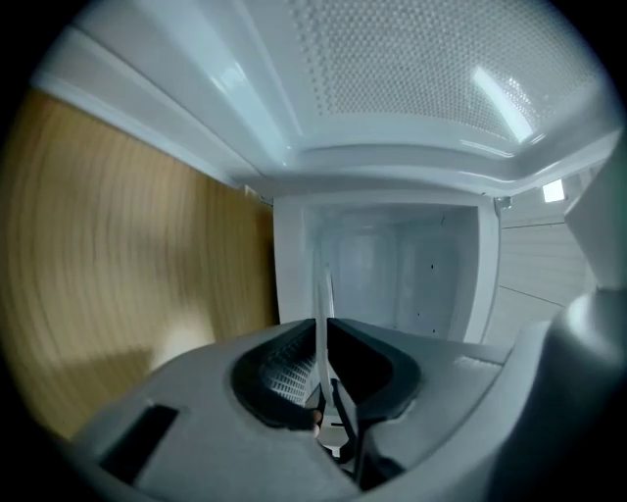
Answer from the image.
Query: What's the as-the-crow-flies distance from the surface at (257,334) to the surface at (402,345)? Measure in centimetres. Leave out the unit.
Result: 8.3
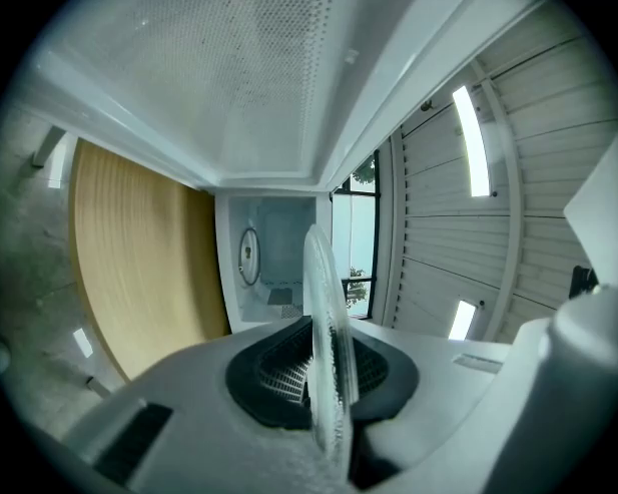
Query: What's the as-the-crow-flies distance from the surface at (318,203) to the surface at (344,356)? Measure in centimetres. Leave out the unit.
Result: 25.7
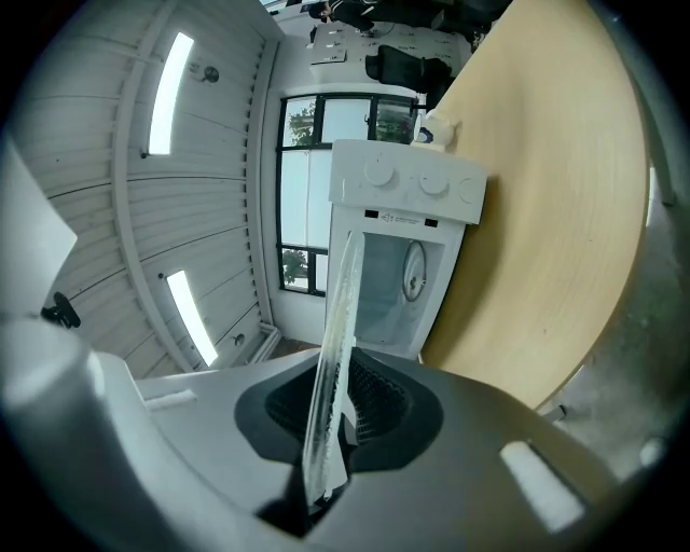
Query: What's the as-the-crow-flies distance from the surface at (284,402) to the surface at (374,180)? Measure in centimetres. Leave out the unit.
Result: 24.2
